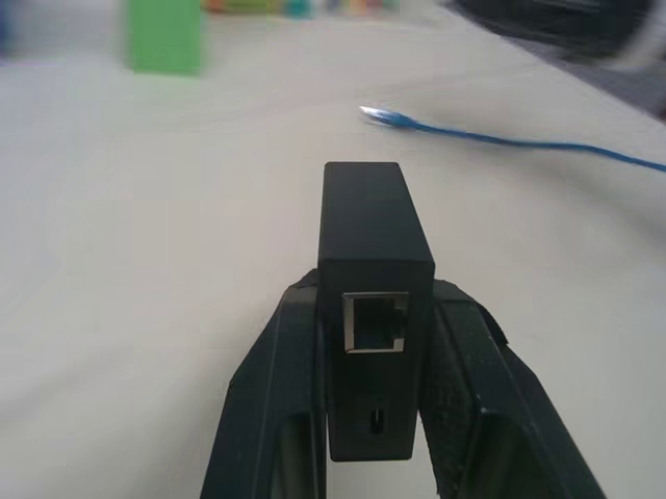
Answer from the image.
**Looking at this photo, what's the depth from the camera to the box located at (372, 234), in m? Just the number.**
0.076

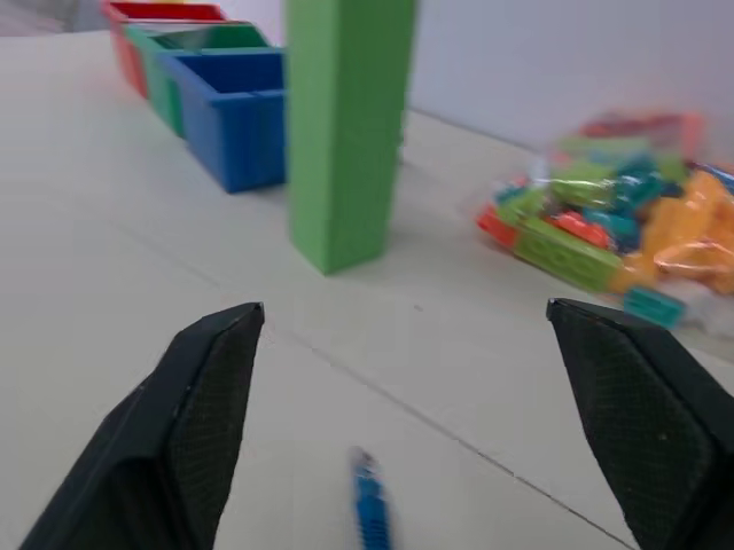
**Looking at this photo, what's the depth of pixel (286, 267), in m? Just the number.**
0.312

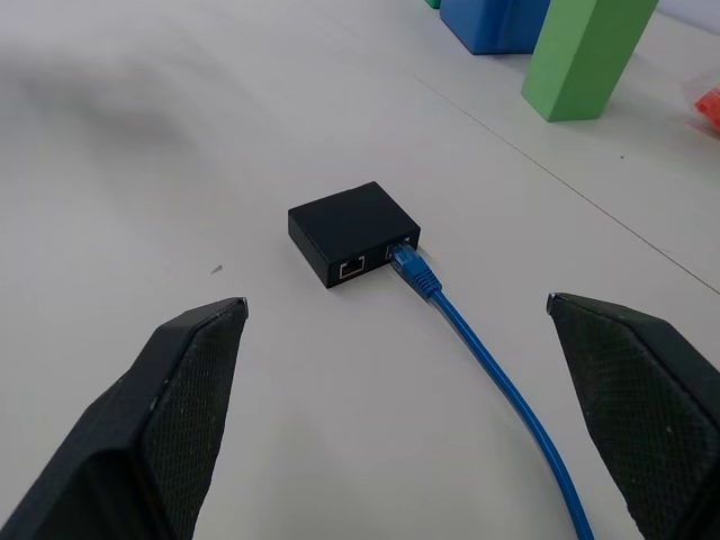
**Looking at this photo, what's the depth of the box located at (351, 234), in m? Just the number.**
0.217

